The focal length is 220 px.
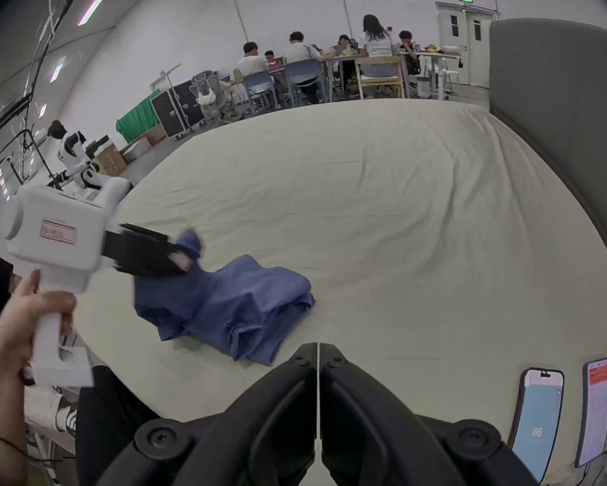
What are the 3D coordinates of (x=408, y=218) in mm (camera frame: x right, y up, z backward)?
(193, 47, -384)

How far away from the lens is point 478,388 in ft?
0.564

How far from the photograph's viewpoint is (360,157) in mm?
578

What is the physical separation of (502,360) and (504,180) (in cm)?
44.0

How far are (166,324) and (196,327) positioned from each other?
5.3cm

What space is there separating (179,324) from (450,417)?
0.384m

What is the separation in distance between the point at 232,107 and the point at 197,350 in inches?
174.07

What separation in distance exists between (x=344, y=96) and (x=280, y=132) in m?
3.335

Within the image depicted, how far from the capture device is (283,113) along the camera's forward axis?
1.208 m

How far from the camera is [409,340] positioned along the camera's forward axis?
0.802ft

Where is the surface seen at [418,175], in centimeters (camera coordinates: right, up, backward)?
(26.7, 16.2, -46.6)

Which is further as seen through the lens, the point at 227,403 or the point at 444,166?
the point at 444,166

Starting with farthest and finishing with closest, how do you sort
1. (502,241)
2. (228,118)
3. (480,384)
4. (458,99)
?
(228,118)
(458,99)
(502,241)
(480,384)

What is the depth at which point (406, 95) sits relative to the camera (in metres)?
2.411

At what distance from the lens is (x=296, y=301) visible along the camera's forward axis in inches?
11.89

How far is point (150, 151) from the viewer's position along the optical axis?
18.447 ft

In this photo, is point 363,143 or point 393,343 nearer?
point 393,343

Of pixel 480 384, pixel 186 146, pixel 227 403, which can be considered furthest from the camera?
pixel 186 146

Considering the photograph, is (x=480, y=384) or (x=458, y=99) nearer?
(x=480, y=384)

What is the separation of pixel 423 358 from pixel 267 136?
97.5 cm

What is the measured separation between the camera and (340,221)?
16.64 inches

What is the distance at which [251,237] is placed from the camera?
1.505ft

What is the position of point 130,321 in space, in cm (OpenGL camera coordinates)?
(-38.9, -16.7, -38.3)
